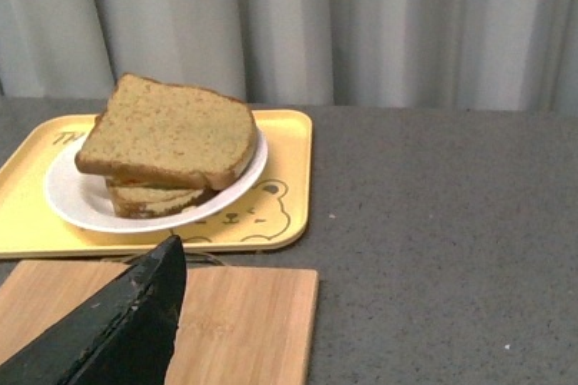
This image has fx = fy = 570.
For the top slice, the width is 14 centimetres.
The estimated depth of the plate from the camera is 51 centimetres.
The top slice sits 51 centimetres from the camera.
